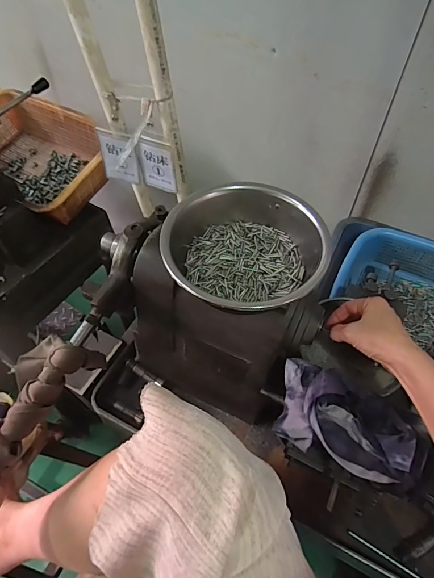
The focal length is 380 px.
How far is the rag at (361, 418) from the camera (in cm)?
40.9
